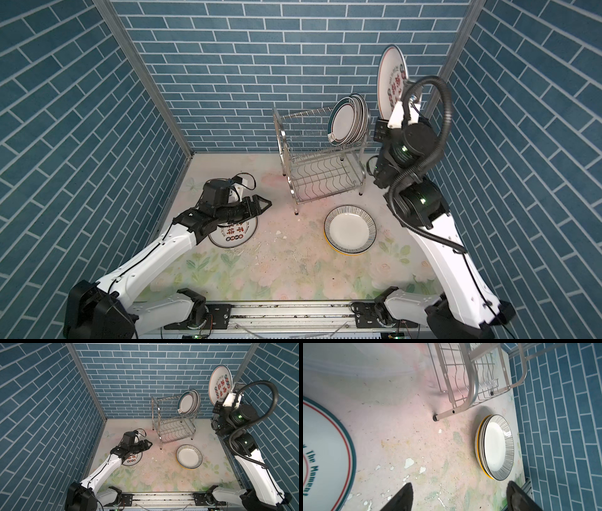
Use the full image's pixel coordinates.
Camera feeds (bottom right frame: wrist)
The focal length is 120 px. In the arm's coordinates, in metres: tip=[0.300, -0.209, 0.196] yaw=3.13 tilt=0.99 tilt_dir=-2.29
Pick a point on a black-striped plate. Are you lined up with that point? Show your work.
Black-striped plate: at (495, 447)
Going straight down, the gripper lands at: (391, 461)
Error right in the picture ~ 0.340 m
Error up in the picture ~ 0.018 m
Picture right, in the arm's axes = (cos(yaw), sin(yaw)) = (cos(3.13), sin(3.13)) = (-1.000, 0.012)
Picture up, in the arm's axes = (-sin(yaw), cos(yaw)) = (-0.012, -1.000)
Move = error right * picture right + error up * picture up = 0.340 * (-1.000, 0.012) + 0.018 * (-0.012, -1.000) = (-0.340, -0.014) m
Goal = tip + move = (0.300, -0.209) + (-0.340, -0.014) = (-0.040, -0.223) m
Length of the move = sqrt((-0.340)**2 + (-0.014)**2) = 0.340 m
Lined up (within 0.02 m)? 0.340 >= 0.02, so no
